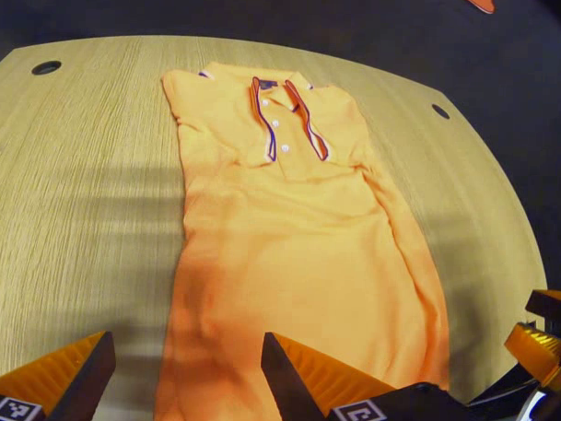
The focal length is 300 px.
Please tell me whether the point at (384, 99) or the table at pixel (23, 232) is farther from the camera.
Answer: the point at (384, 99)
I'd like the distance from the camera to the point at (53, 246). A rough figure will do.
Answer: approximately 0.20 m
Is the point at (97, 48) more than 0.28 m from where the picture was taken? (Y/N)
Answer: Y
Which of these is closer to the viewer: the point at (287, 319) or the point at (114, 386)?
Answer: the point at (114, 386)
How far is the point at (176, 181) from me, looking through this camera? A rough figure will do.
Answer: approximately 0.28 m
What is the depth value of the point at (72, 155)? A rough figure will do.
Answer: approximately 0.26 m
